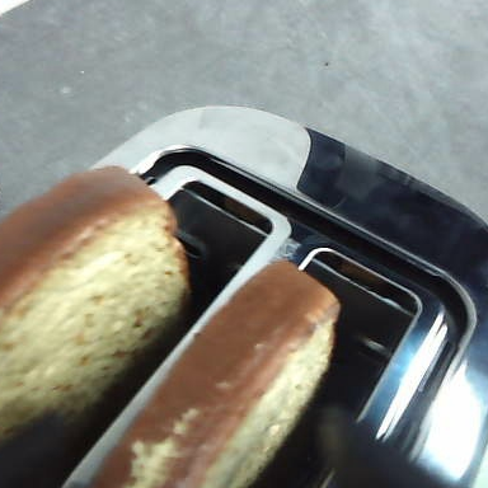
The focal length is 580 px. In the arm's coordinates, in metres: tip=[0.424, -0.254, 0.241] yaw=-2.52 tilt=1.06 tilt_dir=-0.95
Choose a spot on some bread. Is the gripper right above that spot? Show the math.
Bread: pixel (225, 426)
Spot straight below the gripper: (199, 423)
Error right in the picture: about 0.005 m
Error up in the picture: about -0.007 m
Picture right, in the arm's axes = (cos(yaw), sin(yaw)) = (cos(-2.52), sin(-2.52)) = (-0.813, -0.582)
Picture up, in the arm's axes = (-sin(yaw), cos(yaw)) = (0.582, -0.813)
Move = error right * picture right + error up * picture up = 0.005 * (-0.813, -0.582) + (-0.007) * (0.582, -0.813) = (-0.008, 0.003) m
Goal = tip + move = (0.424, -0.254) + (-0.008, 0.003) = (0.416, -0.251) m
Length of the move = sqrt((-0.008)^2 + 0.003^2) = 0.009 m
Lined up (within 0.02 m)? 0.009 < 0.02, so yes
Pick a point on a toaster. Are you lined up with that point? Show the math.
Toaster: pixel (414, 234)
Spot straight below the gripper: (199, 423)
Error right in the picture: about 0.074 m
Error up in the picture: about 0.085 m
Picture right, in the arm's axes = (cos(yaw), sin(yaw)) = (cos(-2.52), sin(-2.52)) = (-0.813, -0.582)
Picture up, in the arm's axes = (-sin(yaw), cos(yaw)) = (0.582, -0.813)
Move = error right * picture right + error up * picture up = 0.074 * (-0.813, -0.582) + 0.085 * (0.582, -0.813) = (-0.011, -0.112) m
Goal = tip + move = (0.424, -0.254) + (-0.011, -0.112) = (0.413, -0.366) m
Length of the move = sqrt((-0.011)^2 + (-0.112)^2) = 0.113 m
Lined up (within 0.02 m)? 0.113 >= 0.02, so no
